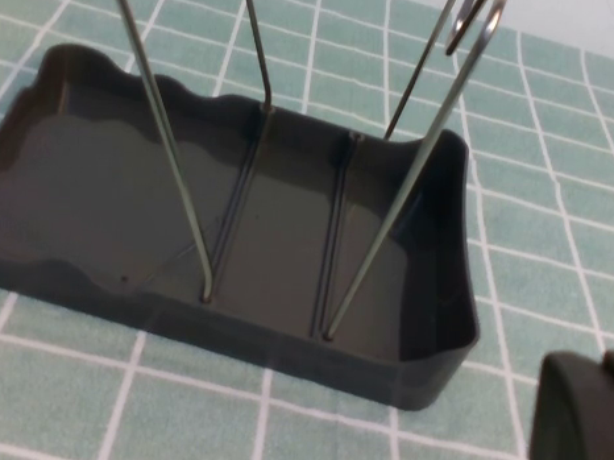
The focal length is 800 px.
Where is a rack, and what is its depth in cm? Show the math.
Location: (82, 179)
Opposite edges: (11, 106), (465, 147)
Size in pixels = √((465 − 11)² + (147 − 106)²) = 456 px
True size ≈ 24.5 cm
Distance = focal length × true size ÷ size in pixels = 800 × 24.5 ÷ 456 = 43.0 cm
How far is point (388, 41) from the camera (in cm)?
61.3
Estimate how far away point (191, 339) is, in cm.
32.9
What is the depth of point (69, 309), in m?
0.329
